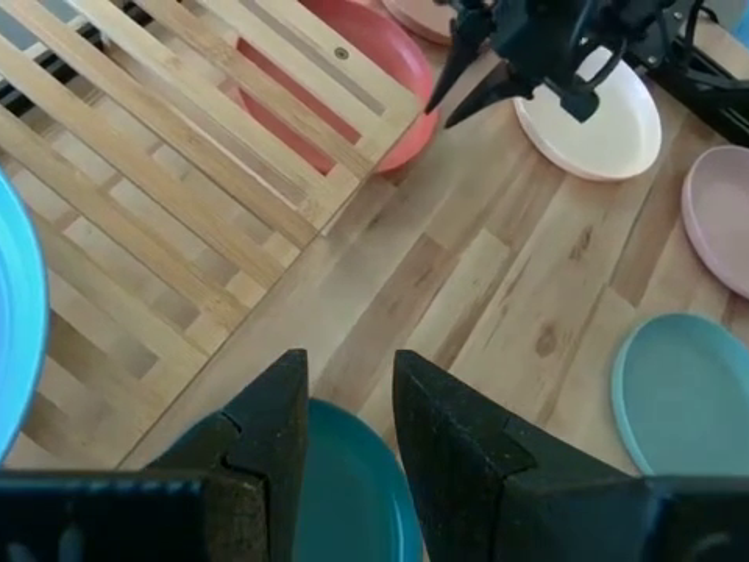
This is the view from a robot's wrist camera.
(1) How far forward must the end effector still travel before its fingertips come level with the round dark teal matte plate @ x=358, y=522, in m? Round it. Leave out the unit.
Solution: 0.19
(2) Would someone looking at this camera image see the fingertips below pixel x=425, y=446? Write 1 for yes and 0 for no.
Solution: 0
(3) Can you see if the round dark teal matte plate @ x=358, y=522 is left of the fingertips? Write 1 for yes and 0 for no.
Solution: 0
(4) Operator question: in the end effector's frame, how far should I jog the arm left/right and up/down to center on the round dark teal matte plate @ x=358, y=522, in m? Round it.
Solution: 0.02 to the right, then 0.23 down
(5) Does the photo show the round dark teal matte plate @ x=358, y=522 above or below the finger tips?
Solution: below
